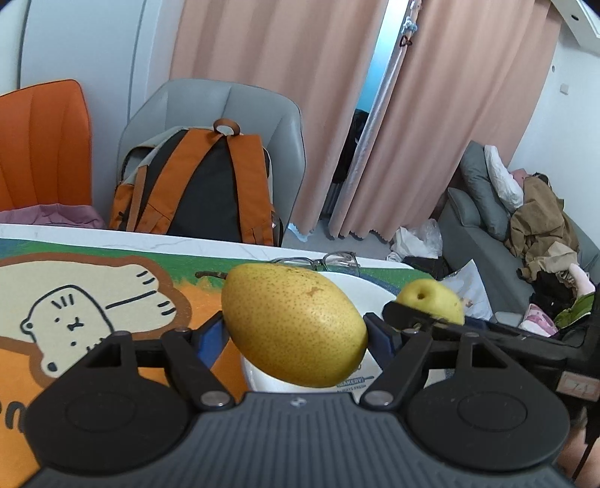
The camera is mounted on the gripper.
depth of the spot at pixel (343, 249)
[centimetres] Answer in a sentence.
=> Seen from the camera, the spot at pixel (343, 249) lies at a depth of 177.1 centimetres.
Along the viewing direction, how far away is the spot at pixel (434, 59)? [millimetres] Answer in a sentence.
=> Relative to the camera, the spot at pixel (434, 59) sits at a depth of 1125 millimetres.
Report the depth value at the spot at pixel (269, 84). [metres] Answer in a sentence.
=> Measured from the camera, the spot at pixel (269, 84) is 1.155 metres away.
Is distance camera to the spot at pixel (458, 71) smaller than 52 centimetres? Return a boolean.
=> false
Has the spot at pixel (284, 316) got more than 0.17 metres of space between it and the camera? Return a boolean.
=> false
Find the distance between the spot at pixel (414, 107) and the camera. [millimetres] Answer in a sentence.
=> The depth of the spot at pixel (414, 107) is 1311 millimetres.
